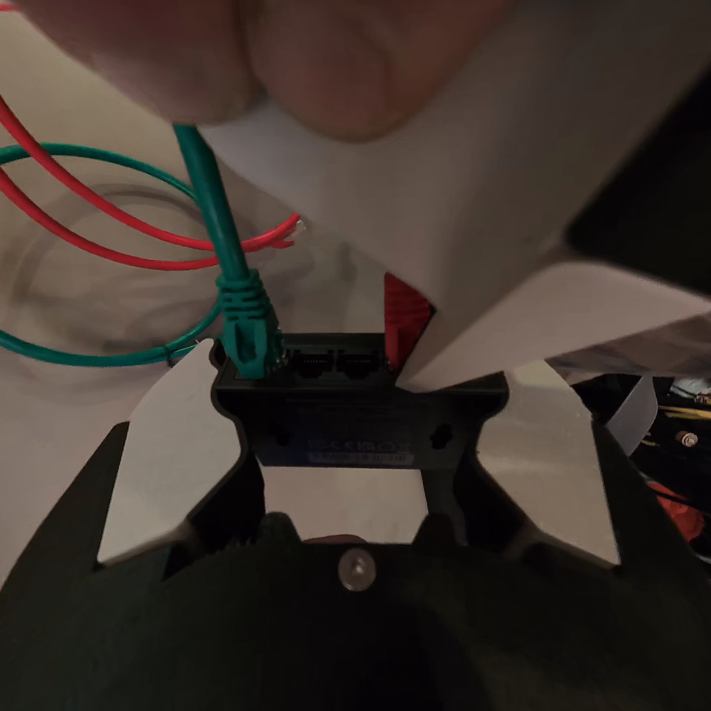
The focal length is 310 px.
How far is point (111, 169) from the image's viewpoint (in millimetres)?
201

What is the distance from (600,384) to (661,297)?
0.656m

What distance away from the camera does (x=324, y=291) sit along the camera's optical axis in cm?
27.6

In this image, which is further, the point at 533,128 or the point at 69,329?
the point at 69,329

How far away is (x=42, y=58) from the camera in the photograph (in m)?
0.183

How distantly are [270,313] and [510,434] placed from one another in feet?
0.230

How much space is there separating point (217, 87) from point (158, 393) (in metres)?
0.083

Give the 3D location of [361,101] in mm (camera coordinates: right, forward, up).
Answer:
(1, 28, 24)

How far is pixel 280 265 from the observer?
0.839ft

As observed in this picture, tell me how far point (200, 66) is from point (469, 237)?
3.2 cm

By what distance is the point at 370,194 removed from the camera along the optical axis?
1.43 inches

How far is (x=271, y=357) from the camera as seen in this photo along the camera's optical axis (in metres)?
0.087

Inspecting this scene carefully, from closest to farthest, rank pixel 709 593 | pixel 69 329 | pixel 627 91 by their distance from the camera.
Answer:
pixel 627 91 → pixel 709 593 → pixel 69 329

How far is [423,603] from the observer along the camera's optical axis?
0.045m

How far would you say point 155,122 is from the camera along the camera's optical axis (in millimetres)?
210

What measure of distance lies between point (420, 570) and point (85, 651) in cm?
5.0

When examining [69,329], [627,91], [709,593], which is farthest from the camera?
[69,329]

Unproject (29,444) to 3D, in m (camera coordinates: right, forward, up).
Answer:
(-0.201, 0.193, -0.055)

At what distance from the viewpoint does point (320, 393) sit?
0.088m

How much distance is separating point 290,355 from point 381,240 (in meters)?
0.063

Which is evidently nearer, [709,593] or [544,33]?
[544,33]

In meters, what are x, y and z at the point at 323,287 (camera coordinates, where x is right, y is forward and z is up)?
(-0.029, 0.275, 0.061)

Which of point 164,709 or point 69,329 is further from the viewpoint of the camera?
point 69,329
